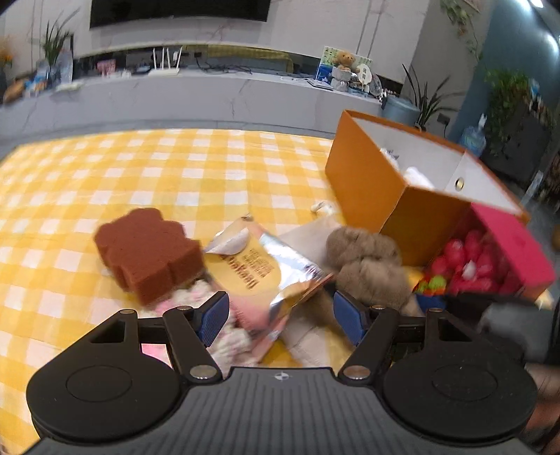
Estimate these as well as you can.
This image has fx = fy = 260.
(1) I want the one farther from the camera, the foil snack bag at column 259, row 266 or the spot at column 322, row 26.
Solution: The spot at column 322, row 26
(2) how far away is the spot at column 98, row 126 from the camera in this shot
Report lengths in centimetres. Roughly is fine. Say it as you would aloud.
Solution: One hundred twenty-nine centimetres
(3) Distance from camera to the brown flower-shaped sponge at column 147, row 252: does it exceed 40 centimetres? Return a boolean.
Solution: False
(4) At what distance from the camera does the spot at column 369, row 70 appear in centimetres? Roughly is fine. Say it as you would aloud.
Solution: One hundred fifty-two centimetres
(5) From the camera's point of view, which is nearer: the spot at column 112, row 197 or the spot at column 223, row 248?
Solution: The spot at column 223, row 248
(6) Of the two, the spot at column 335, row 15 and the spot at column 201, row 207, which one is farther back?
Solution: The spot at column 335, row 15
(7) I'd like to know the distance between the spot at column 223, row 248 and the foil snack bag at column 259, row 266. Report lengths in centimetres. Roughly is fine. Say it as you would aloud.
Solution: Three centimetres
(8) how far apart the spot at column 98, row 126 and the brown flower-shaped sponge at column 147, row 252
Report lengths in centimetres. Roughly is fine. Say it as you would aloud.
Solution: One hundred sixty-eight centimetres
